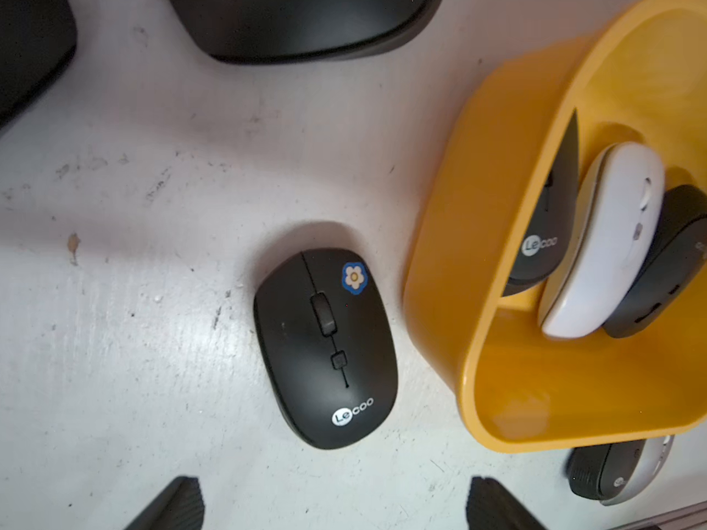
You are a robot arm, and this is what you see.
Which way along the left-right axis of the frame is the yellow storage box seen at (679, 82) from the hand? right
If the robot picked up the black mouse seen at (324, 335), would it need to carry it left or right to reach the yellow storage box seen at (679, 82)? right
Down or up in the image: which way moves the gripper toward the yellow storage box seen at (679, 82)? up
